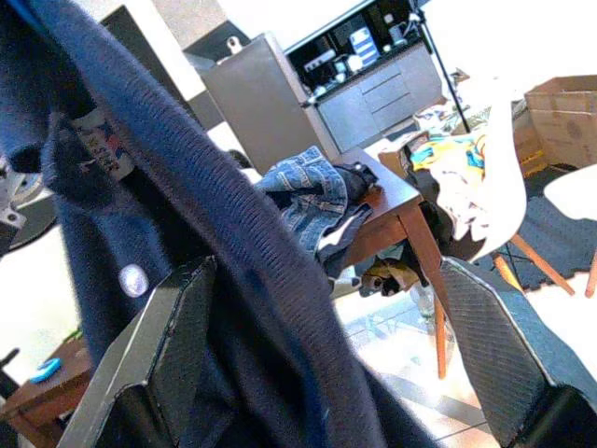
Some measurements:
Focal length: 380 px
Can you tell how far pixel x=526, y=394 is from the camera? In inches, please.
2.8 inches
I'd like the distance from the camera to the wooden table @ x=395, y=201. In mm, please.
733 millimeters
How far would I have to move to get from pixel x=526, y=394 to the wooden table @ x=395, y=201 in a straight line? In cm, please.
68.3 centimeters
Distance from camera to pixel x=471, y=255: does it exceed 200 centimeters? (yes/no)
no
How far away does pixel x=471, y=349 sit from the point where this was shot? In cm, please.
9.2 centimeters
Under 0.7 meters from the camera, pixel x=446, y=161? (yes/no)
no
